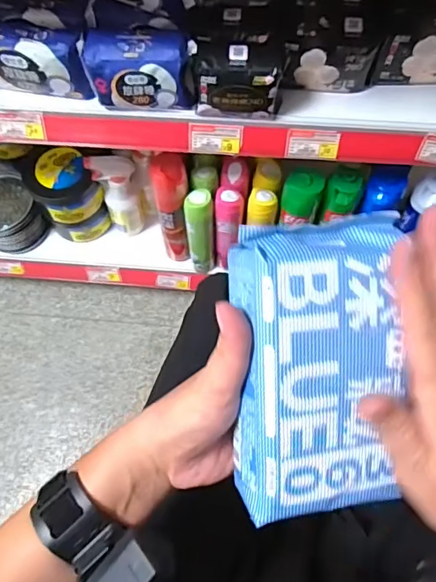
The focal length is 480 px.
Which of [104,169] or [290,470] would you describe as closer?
[290,470]

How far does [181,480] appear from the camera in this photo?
29.2cm

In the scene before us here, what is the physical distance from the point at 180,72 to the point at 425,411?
50.7 centimetres

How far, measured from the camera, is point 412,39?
607 millimetres

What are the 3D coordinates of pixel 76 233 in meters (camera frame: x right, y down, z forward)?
(-0.294, -0.118, 1.003)

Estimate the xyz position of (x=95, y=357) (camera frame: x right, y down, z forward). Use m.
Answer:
(-0.262, 0.144, 1.030)

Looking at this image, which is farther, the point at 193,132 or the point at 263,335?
the point at 193,132

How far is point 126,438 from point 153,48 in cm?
48.3

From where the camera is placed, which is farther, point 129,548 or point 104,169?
point 104,169

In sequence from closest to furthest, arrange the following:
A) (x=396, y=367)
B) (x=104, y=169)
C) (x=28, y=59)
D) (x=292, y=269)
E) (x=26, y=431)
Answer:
(x=292, y=269), (x=396, y=367), (x=28, y=59), (x=104, y=169), (x=26, y=431)

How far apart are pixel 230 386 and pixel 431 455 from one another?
0.355 ft

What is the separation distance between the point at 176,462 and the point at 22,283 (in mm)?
956

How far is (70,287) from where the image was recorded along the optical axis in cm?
111.7

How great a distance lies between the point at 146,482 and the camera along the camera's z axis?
0.289 m

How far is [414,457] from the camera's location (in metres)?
0.246

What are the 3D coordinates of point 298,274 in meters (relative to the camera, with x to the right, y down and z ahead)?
(0.040, -0.008, 0.241)

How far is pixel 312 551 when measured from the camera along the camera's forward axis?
432 millimetres

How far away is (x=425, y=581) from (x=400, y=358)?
0.138 meters

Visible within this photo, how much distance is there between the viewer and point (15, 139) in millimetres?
696

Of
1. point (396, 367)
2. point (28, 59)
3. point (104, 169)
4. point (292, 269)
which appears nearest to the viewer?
point (292, 269)

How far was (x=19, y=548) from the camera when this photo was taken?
276 mm

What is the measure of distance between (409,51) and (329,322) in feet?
1.715

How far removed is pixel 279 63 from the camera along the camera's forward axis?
1.910 feet
